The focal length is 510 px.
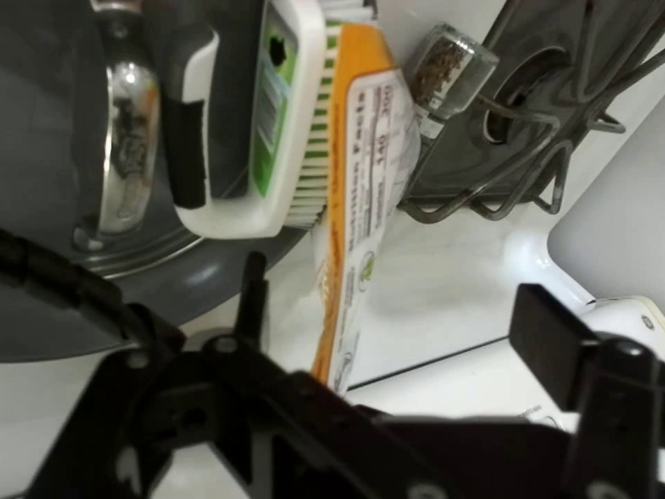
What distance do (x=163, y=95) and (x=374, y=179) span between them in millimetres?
73

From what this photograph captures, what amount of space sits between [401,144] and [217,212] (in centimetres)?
7.9

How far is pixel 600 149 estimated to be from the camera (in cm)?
54.1

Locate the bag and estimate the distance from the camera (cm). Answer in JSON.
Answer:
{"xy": [359, 166], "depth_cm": 15.5}

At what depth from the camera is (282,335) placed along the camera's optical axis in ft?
1.26

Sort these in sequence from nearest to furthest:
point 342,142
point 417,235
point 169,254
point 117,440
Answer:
point 117,440 → point 342,142 → point 169,254 → point 417,235

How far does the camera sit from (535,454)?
0.295ft

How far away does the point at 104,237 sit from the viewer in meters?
0.19

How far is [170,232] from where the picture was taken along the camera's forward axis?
214 millimetres

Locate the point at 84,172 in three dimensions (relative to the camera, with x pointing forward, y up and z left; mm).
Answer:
(183, 28, 92)

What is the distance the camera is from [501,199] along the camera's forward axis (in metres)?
0.47

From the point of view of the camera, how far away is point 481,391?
1.136 feet

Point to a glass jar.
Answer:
(451, 69)

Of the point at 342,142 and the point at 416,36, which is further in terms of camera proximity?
the point at 416,36

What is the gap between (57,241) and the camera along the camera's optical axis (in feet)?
0.68

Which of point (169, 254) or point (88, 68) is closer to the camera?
point (88, 68)

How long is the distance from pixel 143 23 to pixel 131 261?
10.3 cm

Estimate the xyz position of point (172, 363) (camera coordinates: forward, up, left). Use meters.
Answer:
(0.115, -0.026, 0.037)

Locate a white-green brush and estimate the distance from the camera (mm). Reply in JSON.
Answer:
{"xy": [283, 125], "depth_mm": 182}

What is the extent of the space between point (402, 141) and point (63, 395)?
0.762 ft
